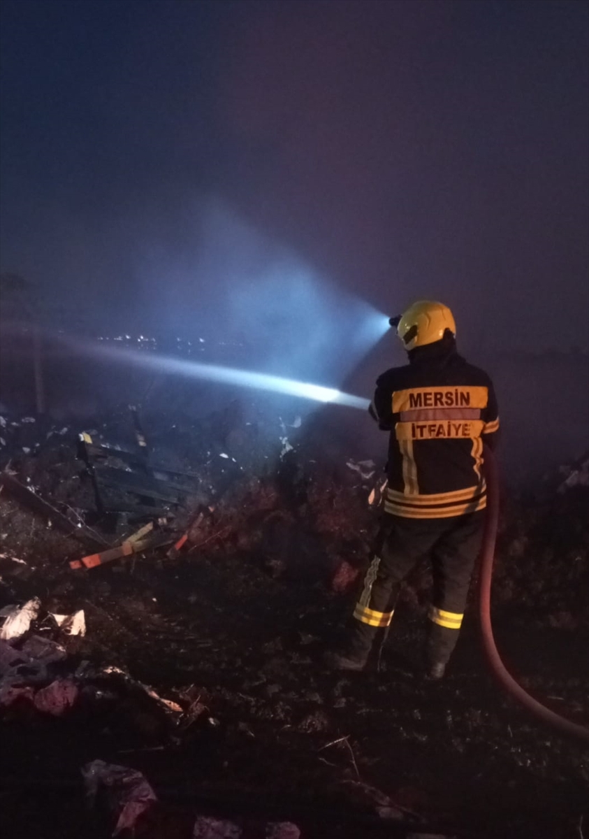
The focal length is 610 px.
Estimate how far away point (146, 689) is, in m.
2.939
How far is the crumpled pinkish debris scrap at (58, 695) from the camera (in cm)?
279.5
